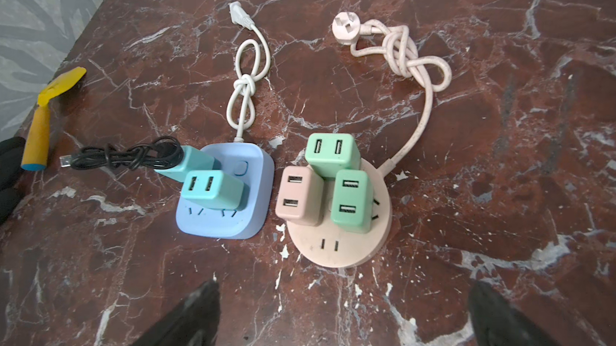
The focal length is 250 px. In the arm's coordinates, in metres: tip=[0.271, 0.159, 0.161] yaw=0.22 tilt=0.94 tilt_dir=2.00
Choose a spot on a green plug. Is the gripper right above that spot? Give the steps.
Green plug: at (350, 200)
Where the gripper would land: (381, 282)
Offset right in the image ~ -0.011 m
Offset up in the image ~ 0.053 m
Image right, in the arm's axes = (cos(yaw), sin(yaw)) = (cos(0.22), sin(0.22)) = (0.976, 0.218)
Image up, in the arm's axes = (-sin(yaw), cos(yaw)) = (-0.218, 0.976)
Move = offset right * image right + offset up * image up = -0.011 * (0.976, 0.218) + 0.053 * (-0.218, 0.976) = (-0.022, 0.049) m
New position = tip + move = (0.271, 0.159) + (-0.022, 0.049) = (0.249, 0.208) m
Length of the move = sqrt((-0.022)**2 + 0.049**2) = 0.054 m
Lined up (within 0.02 m)? 0.054 >= 0.02, so no
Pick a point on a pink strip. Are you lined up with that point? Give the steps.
Pink strip: at (332, 252)
Where the gripper would land: (381, 282)
Offset right in the image ~ -0.038 m
Offset up in the image ~ 0.023 m
Image right, in the arm's axes = (cos(yaw), sin(yaw)) = (cos(0.22), sin(0.22)) = (0.976, 0.218)
Image up, in the arm's axes = (-sin(yaw), cos(yaw)) = (-0.218, 0.976)
Move = offset right * image right + offset up * image up = -0.038 * (0.976, 0.218) + 0.023 * (-0.218, 0.976) = (-0.042, 0.014) m
New position = tip + move = (0.271, 0.159) + (-0.042, 0.014) = (0.229, 0.173) m
Length of the move = sqrt((-0.042)**2 + 0.014**2) = 0.044 m
Lined up (within 0.02 m)? 0.044 >= 0.02, so no
